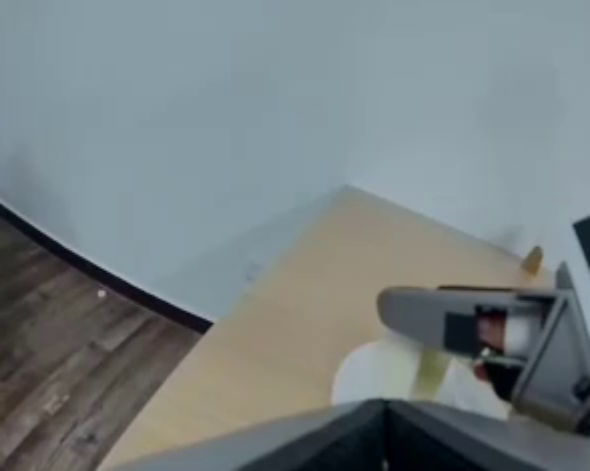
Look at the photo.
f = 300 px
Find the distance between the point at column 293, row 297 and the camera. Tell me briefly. About 30.8 cm.
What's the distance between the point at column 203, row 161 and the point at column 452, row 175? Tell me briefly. Straight line: 65.9 cm.
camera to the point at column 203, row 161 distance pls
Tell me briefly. Approximately 84.1 cm.
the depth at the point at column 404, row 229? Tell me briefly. 58.9 cm from the camera.
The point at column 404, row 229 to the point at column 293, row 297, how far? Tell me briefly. Around 36.7 cm.
